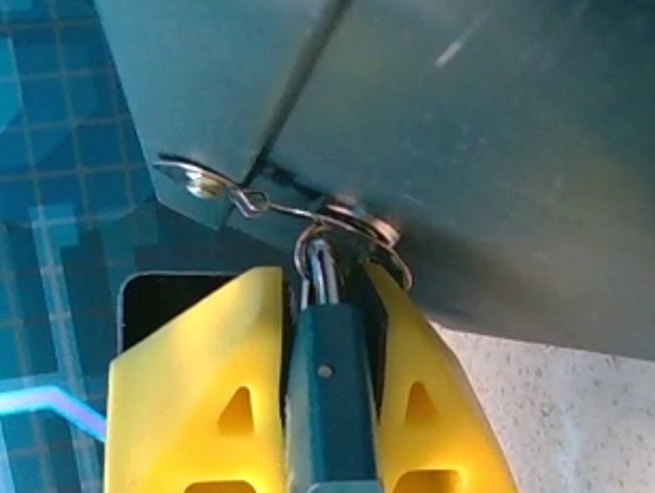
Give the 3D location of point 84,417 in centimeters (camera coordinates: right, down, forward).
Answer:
(-20.2, 14.3, 69.9)

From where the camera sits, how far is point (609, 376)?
0.852ft

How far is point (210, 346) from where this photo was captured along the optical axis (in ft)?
0.356

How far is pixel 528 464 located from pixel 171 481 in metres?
0.263

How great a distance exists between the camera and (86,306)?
0.698 metres

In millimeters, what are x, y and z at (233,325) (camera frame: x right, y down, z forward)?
(-12, 10, 107)

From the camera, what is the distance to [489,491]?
0.110 metres

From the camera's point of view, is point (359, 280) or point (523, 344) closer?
point (359, 280)

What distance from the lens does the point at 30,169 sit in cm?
69.1

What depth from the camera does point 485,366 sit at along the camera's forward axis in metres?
0.379

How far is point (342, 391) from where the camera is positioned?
0.309ft

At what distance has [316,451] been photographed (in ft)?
0.294

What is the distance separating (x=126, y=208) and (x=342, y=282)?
0.617 metres

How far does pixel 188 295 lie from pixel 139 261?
0.514 metres

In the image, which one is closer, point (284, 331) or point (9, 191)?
point (284, 331)

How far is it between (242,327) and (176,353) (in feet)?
0.045

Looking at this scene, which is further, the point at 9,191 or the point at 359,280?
the point at 9,191
